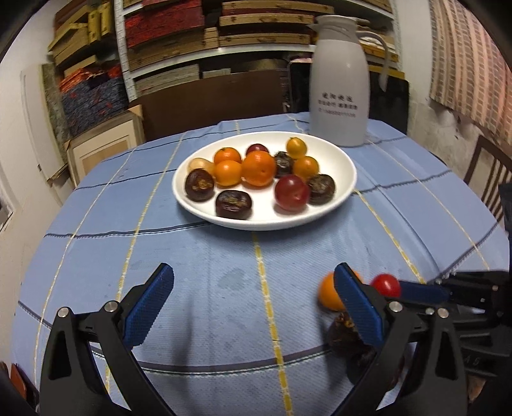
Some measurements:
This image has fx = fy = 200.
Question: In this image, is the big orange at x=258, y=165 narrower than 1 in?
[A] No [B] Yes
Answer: A

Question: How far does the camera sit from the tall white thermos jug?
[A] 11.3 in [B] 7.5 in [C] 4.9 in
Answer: A

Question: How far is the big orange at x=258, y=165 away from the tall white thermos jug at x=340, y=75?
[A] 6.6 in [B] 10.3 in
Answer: B

